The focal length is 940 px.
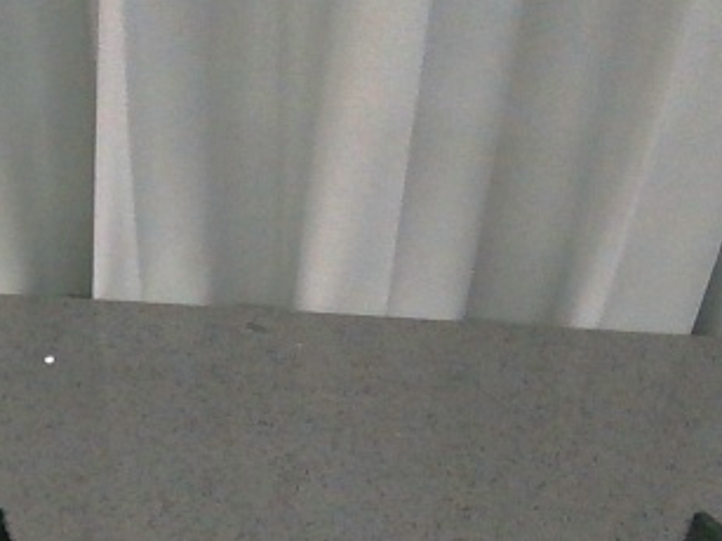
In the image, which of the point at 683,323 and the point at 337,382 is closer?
the point at 337,382

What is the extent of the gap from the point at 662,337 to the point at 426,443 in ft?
0.79

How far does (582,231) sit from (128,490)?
1.209 ft

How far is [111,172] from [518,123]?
0.893 feet

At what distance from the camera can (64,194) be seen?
2.229 ft

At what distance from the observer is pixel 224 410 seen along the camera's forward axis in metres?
0.57

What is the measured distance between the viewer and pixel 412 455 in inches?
21.68

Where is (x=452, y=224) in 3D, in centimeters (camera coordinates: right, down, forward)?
(6.1, -3.1, 66.5)

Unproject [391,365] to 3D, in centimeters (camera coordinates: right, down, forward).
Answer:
(2.0, 6.5, 64.2)

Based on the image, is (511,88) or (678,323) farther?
(678,323)

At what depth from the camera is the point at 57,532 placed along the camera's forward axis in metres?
0.46

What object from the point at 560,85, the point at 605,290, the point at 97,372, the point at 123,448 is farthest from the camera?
the point at 605,290

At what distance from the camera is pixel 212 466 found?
20.52 inches

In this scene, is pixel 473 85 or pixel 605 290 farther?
pixel 605 290

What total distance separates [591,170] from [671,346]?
14.6 centimetres

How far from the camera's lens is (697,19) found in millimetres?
584

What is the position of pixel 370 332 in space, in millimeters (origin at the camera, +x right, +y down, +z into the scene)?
(6, 46, 681)

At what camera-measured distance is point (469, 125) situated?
0.63 m

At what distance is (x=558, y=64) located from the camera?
62.5 centimetres

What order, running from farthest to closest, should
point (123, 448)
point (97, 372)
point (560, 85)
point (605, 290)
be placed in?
point (605, 290) > point (560, 85) > point (97, 372) > point (123, 448)

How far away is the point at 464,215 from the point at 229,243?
16.9 cm

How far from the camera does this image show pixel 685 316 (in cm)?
71.0

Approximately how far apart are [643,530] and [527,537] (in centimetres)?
6.5
